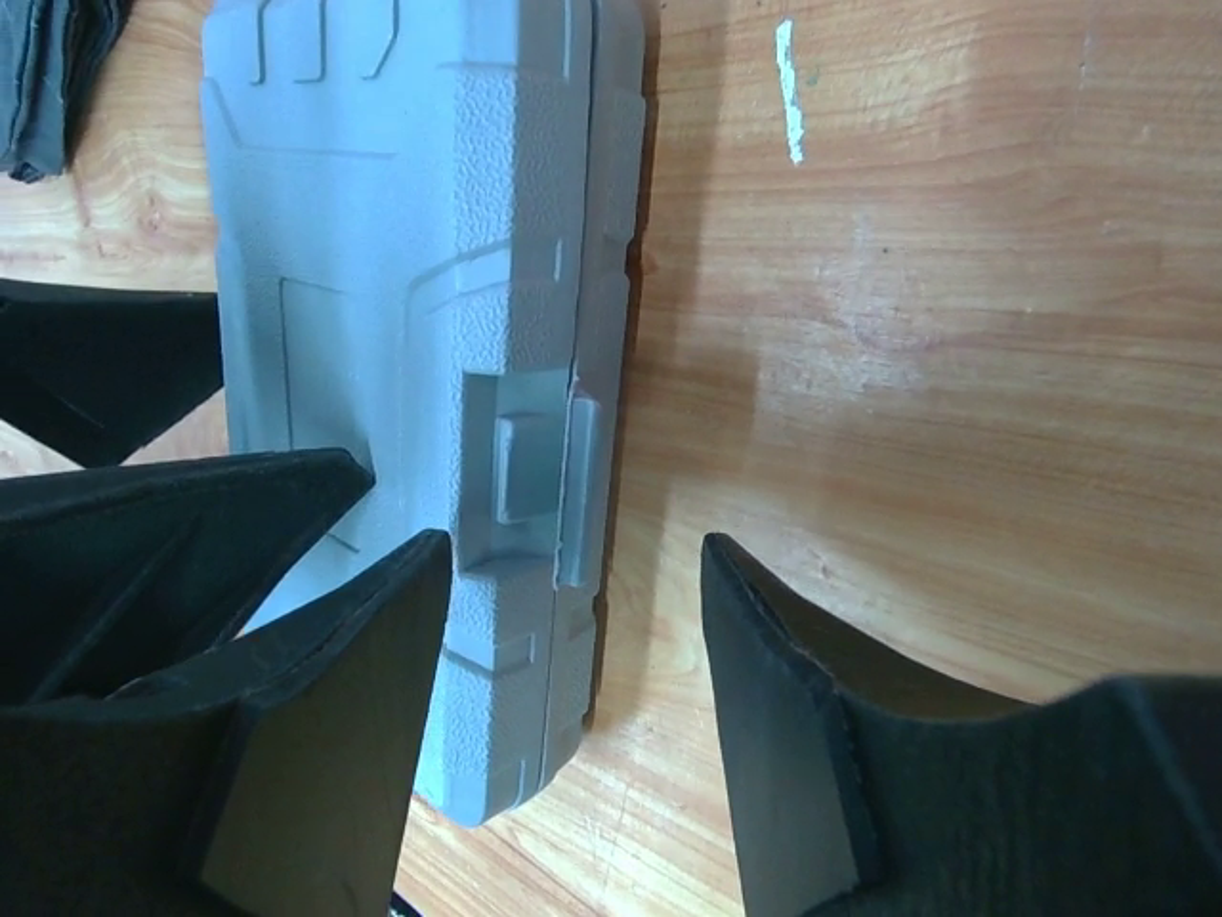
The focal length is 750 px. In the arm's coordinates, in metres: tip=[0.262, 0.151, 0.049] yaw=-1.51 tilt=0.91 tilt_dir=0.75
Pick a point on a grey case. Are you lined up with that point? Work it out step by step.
Grey case: at (426, 163)
Spot straight below the gripper: (677, 511)
Error right in the picture ≈ -0.026 m
Error up in the picture ≈ 0.075 m
Picture right, in the arm's axes = (cos(yaw), sin(yaw)) = (cos(-1.51), sin(-1.51)) = (0.061, -0.998)
Picture up, in the arm's axes = (-sin(yaw), cos(yaw)) = (0.998, 0.061)
Move = error right × picture right + error up × picture up = -0.026 × (0.061, -0.998) + 0.075 × (0.998, 0.061) = (0.073, 0.031) m
Target = tip + move = (0.262, 0.151) + (0.073, 0.031) = (0.335, 0.182) m
Distance to move = √(0.073² + 0.031²) = 0.079 m
Lined up (within 0.02 m)? 0.079 ≥ 0.02, so no
